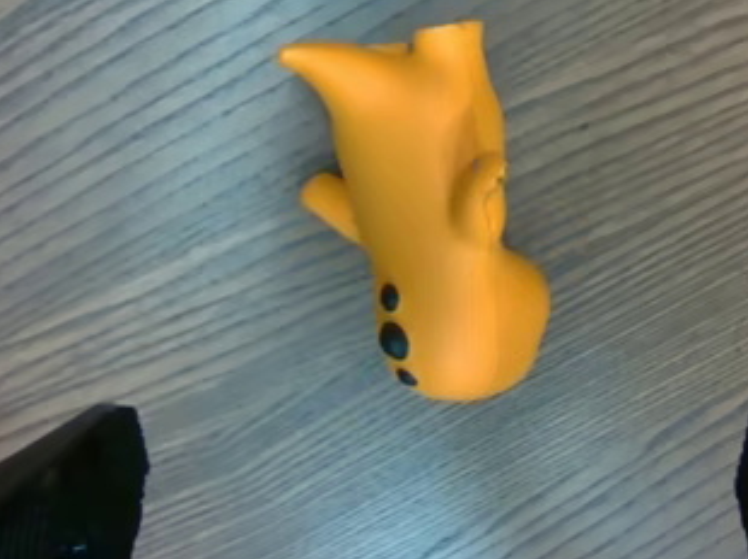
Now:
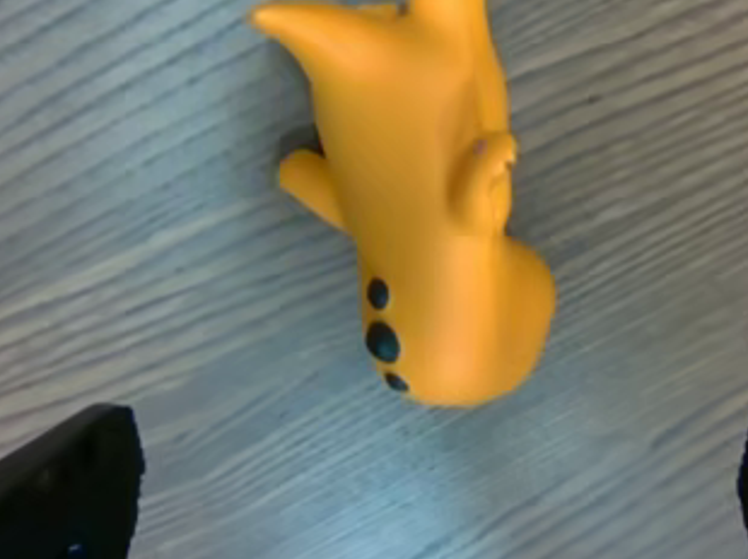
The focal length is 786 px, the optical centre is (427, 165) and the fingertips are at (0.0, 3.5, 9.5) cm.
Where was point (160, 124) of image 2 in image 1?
[198, 151]
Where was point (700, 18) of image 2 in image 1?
[681, 51]
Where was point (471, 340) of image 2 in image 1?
[473, 340]
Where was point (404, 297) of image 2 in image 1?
[412, 300]
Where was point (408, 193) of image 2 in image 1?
[415, 208]
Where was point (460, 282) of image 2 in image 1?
[461, 286]
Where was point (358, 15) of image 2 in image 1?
[371, 54]
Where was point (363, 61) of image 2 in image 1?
[374, 93]
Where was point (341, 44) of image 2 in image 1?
[355, 79]
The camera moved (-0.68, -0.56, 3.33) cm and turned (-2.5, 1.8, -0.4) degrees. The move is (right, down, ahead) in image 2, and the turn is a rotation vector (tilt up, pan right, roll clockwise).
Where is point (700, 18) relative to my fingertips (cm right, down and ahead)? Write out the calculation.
Match in image 1: (681, 51)
Lens distortion: small
With the camera's turn undone = (681, 51) rotated by (2.5, -1.8, 0.4) degrees = (657, 19)
Parallax in x = 657 - 700 = -43 px
Pixels from centre = 657 - 427 = 230 px
Depth = (focal length × move right - pixels from centre × move ahead) / parallax = (786 × (-0.68) - 230 × 3.33) / (-43) = (-534.48 - 765.9) / (-43) = -1300.38 / (-43) = 30.2 cm
Right of the camera = (x - centre x) × depth / focal length = (700 - 427) × 30.2 / 786 = 10.5 cm
Down from the camera = (y - centre y) × depth / focal length = (18 - 165) × 30.2 / 786 = -5.6 cm
Offset = (right, down, depth) - fingertips = (10.5, -5.6, 30.2) - (0.0, 3.5, 9.5) = (10.5, -9.1, 20.7) cm
If I closed now, would that point be between the fingertips? no
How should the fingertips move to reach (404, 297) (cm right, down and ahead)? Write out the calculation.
Match in image 1: (412, 300)
Lens distortion: small
With the camera's turn undone = (412, 300) rotated by (2.5, -1.8, 0.4) degrees = (387, 265)
Parallax in y = 265 - 297 = -32 px
Pixels from centre = 265 - 165 = 100 px
Depth = (focal length × move down - pixels from centre × move ahead) / parallax = (786 × (-0.56) - 100 × 3.33) / (-32) = (-440.16 - 333) / (-32) = -773.16 / (-32) = 24.2 cm
Right of the camera = (x - centre x) × depth / focal length = (404 - 427) × 24.2 / 786 = -0.7 cm
Down from the camera = (y - centre y) × depth / focal length = (297 - 165) × 24.2 / 786 = 4.1 cm
Offset = (right, down, depth) - fingertips = (-0.7, 4.1, 24.2) - (0.0, 3.5, 9.5) = (-0.7, 0.6, 14.7) cm
If I closed now, would that point be between the fingertips? no
